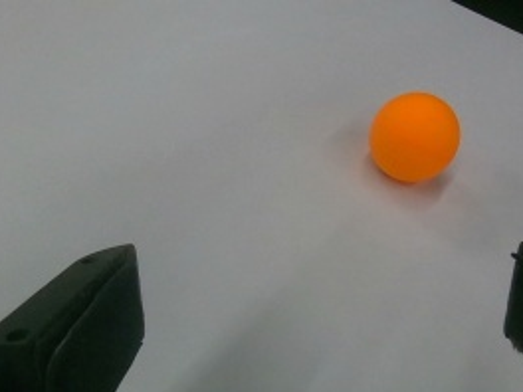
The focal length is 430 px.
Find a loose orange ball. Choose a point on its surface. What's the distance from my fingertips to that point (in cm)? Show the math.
Where the fingertips would meet: at (318, 266), depth ≈ 11.4 cm
Loose orange ball: at (415, 137), depth ≈ 18.1 cm
Forward = object depth − fingertip depth = 18.1 − 11.4 = 6.7 cm
Right of the fingertips ≈ 4.7 cm
Down from the fingertips ≈ -5.0 cm
Distance = √(forward² + right² + down²) = √(6.7² + 4.7² + (-5.0)²) = 9.6 cm
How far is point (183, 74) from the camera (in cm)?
23.1
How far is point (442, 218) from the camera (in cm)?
19.5
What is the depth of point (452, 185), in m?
0.210
